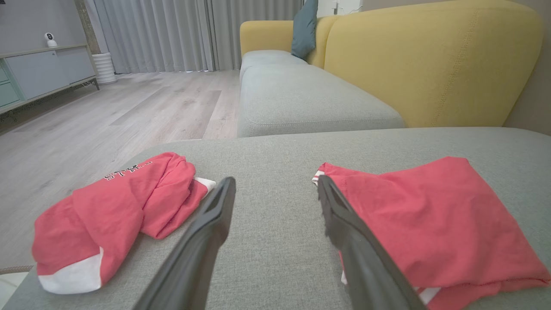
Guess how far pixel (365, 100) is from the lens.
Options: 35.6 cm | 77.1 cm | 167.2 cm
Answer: 77.1 cm
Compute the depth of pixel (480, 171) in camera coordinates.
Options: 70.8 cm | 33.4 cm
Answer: 33.4 cm
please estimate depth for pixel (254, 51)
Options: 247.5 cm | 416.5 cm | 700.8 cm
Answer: 247.5 cm
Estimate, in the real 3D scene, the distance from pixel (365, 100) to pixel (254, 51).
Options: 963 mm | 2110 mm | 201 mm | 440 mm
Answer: 2110 mm
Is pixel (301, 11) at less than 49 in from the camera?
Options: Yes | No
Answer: No
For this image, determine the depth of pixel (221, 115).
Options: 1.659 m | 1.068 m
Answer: 1.659 m
